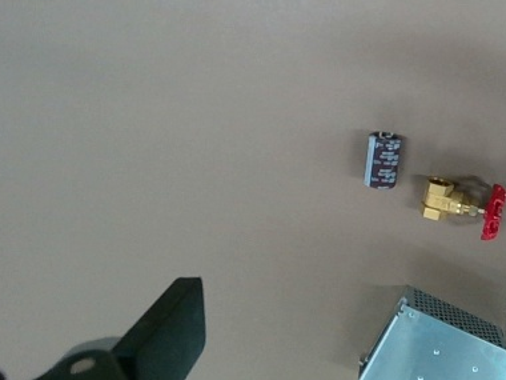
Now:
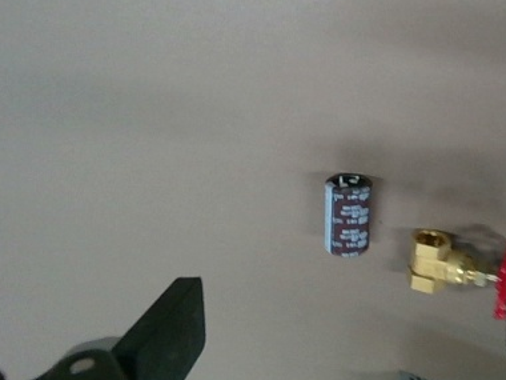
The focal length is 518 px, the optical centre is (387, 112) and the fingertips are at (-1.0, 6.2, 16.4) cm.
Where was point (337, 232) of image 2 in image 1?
[376, 170]
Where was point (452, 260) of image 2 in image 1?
[454, 197]
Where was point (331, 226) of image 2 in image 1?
[372, 166]
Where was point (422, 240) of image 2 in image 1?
[434, 182]
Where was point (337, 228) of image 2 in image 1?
[376, 167]
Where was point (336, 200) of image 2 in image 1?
[377, 147]
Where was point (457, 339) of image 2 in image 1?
[451, 262]
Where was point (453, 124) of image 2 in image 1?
[460, 101]
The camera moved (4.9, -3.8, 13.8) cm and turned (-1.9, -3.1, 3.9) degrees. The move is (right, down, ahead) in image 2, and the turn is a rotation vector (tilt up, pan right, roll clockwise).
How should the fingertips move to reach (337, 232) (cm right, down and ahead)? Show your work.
Match in image 1: (376, 170)
Lens distortion: small
Corrected for the turn = (376, 170) rotated by (1.9, 3.1, -3.9) degrees = (407, 152)
Disparity in y = 152 − 232 = -80 px
Pixels from centre = 152 − 112 = 40 px
Depth = (focal length × move down − pixels from centre × move ahead) / disparity = (518 × (-3.8) − 40 × 13.8) / (-80) = (-1968.4 − 552) / (-80) = -2520.4 / (-80) = 31.5 cm
Right of the camera = (x − centre x) × depth / focal length = (337 − 387) × 31.5 / 518 = -3.0 cm
Down from the camera = (y − centre y) × depth / focal length = (232 − 112) × 31.5 / 518 = 7.3 cm
Offset = (right, down, depth) − fingertips = (-3.0, 7.3, 31.5) − (-1.0, 6.2, 16.4) = (-2.0, 1.1, 15.1) cm
Between the fingers? no
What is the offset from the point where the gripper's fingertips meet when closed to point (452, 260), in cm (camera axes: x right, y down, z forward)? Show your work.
Match in image 1: (454, 197)
Lens distortion: small
Corrected for the turn = (454, 197) rotated by (1.9, 3.1, -3.9) degrees = (487, 174)
Disparity in y = 174 − 260 = -86 px
Pixels from centre = 174 − 112 = 62 px
Depth = (focal length × move down − pixels from centre × move ahead) / disparity = (518 × (-3.8) − 62 × 13.8) / (-86) = (-1968.4 − 855.6) / (-86) = -2824 / (-86) = 32.8 cm
Right of the camera = (x − centre x) × depth / focal length = (452 − 387) × 32.8 / 518 = 4.1 cm
Down from the camera = (y − centre y) × depth / focal length = (260 − 112) × 32.8 / 518 = 9.4 cm
Offset = (right, down, depth) − fingertips = (4.1, 9.4, 32.8) − (-1.0, 6.2, 16.4) = (5.1, 3.2, 16.4) cm
Between the fingers? no
